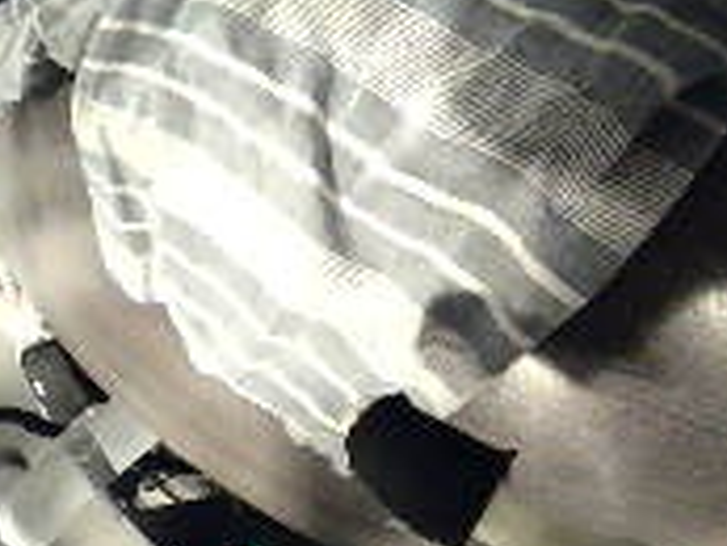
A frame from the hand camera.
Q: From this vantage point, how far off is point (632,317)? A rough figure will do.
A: 0.06 m
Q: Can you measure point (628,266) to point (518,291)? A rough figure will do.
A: 0.03 m
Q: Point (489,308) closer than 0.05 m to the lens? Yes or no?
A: No
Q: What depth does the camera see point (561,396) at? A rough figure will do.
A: 0.08 m
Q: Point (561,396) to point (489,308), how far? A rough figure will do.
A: 0.04 m
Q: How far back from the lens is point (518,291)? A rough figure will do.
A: 0.07 m
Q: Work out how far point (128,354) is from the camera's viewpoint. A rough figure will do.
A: 0.20 m
